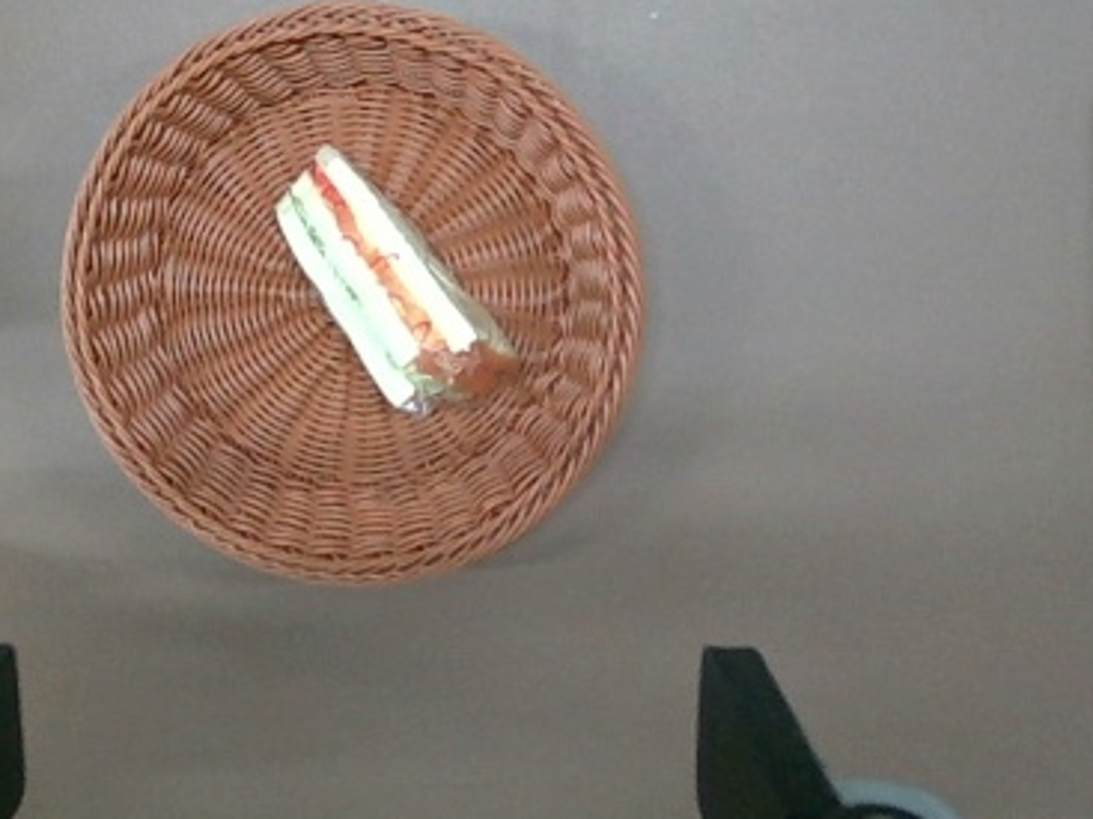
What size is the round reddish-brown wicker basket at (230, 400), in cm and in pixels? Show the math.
Actual span ~ 29.0 cm
Opposite edges: (147, 87), (558, 498)
Span in the image = sqrt((558 - 147)**2 + (498 - 87)**2) = 581 px
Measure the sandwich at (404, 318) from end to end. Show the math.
Actual span ~ 14.2 cm
Opposite edges: (290, 187), (474, 398)
Span in the image = sqrt((474 - 290)**2 + (398 - 187)**2) = 280 px
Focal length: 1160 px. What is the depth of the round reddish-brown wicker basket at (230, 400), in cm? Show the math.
Distance = focal length * actual span / span in the image = 1160 * 29.0 / 581 = 57.9 cm
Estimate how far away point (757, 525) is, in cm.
63.9
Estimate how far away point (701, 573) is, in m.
0.643
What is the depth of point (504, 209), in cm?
61.3
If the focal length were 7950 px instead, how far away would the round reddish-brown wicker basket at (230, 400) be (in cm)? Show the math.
Distance = focal length * actual span / span in the image = 7950 * 29.0 / 581 = 396.8 cm
